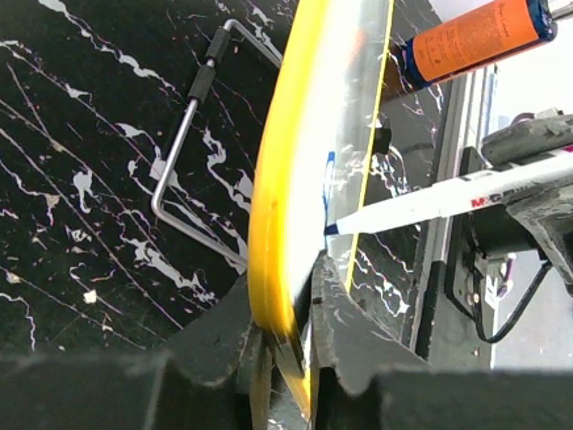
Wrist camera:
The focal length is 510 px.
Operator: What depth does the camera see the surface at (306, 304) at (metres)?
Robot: 0.114
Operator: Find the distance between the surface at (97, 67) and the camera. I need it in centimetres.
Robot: 27.2
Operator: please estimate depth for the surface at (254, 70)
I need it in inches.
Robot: 14.2
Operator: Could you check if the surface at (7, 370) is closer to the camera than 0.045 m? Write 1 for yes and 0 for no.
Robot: 1
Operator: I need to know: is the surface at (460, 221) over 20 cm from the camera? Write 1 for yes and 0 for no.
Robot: 1
